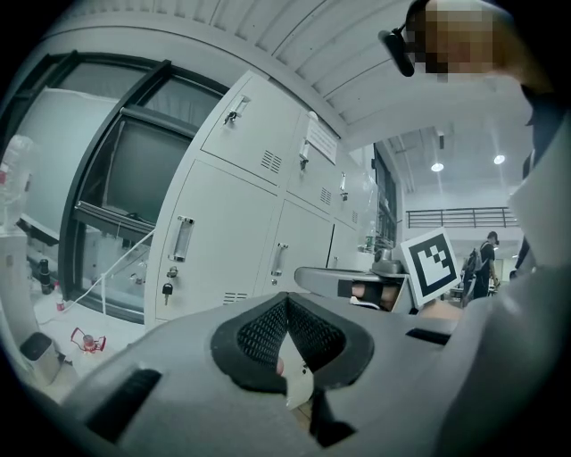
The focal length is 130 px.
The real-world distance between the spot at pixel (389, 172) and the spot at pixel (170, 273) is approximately 6234 mm.
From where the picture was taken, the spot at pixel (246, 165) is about 371 mm away.
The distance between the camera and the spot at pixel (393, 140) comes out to 3190 mm.
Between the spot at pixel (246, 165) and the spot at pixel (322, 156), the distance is 384 mm.
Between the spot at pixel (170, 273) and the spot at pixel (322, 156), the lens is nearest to the spot at pixel (170, 273).
